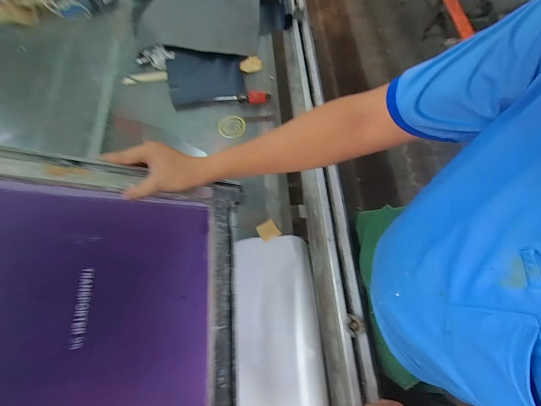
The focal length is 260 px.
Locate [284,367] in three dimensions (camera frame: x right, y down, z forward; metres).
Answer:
(0.029, 0.351, 0.559)

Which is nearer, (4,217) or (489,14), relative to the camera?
(4,217)

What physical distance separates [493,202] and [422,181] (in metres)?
1.338

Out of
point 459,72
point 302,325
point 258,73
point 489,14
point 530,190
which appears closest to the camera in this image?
point 530,190

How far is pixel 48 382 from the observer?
301 millimetres

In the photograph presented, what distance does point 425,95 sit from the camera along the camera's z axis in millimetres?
263

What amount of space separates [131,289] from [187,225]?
0.122 meters

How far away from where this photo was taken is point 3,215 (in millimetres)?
324

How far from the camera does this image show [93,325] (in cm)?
34.5

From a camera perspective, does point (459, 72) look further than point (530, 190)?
Yes

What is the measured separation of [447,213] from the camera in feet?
0.937

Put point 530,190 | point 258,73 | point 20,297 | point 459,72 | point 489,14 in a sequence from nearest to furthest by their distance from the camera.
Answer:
point 530,190 → point 459,72 → point 20,297 → point 258,73 → point 489,14

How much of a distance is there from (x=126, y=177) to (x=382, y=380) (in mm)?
634

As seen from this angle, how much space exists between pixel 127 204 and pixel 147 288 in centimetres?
13.1

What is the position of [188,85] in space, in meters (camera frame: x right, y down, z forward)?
(-0.269, -0.383, 0.855)

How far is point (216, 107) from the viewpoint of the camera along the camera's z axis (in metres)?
0.825

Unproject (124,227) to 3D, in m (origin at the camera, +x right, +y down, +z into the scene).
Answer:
(-0.217, 0.037, 0.389)

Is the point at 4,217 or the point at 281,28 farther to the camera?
the point at 281,28

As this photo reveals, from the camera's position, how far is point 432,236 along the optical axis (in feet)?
1.008

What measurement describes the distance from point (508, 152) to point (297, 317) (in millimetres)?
532

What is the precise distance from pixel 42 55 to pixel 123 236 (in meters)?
1.038

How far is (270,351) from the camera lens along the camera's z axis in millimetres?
578

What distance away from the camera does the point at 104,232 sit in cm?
37.5
